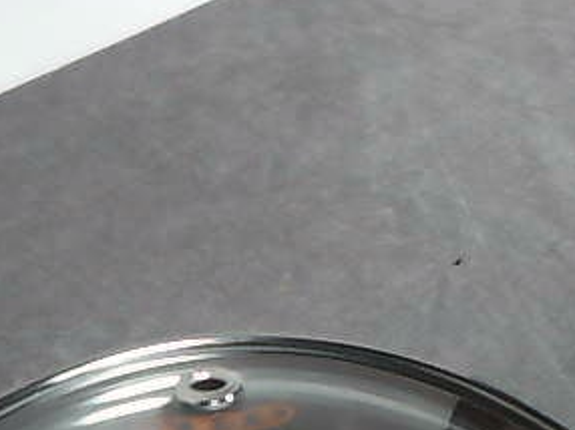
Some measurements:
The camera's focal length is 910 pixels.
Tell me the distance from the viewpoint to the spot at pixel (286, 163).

Depth: 51.2 cm.

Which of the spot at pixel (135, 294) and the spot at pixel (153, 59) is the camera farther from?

The spot at pixel (153, 59) sits farther back.

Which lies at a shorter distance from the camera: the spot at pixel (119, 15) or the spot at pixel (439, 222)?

I'd say the spot at pixel (439, 222).

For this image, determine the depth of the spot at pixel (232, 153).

Depth: 51.9 cm.

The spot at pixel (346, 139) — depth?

It's roughly 53.6 cm from the lens.

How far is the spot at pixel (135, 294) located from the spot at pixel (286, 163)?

I get 13.3 cm.

